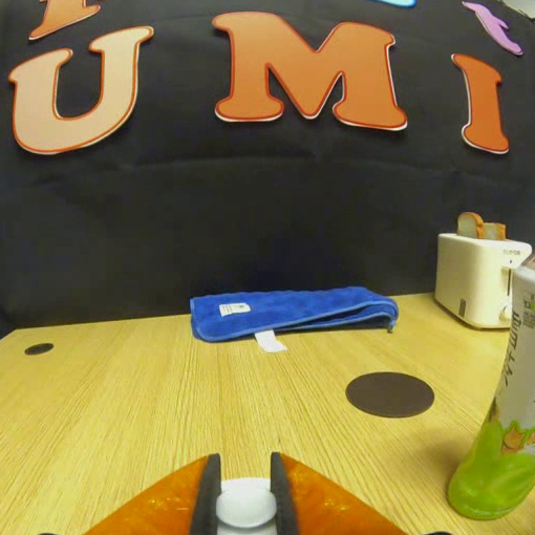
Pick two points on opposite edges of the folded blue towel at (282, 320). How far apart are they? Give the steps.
Actual size ≈ 35.1 cm
Opposite edges: (190, 324), (398, 315)
Size in pixels = √((398 − 190)² + (324 − 315)²) = 208 px
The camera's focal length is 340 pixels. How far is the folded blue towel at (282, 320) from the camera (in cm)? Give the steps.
Depth = focal length × actual size / size in pixels = 340 × 35.1 / 208 = 57.4 cm
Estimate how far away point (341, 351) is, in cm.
45.7
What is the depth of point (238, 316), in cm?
57.9
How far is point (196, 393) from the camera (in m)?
0.374
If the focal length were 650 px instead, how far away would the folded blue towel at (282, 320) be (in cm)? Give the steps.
Depth = focal length × actual size / size in pixels = 650 × 35.1 / 208 = 109.7 cm
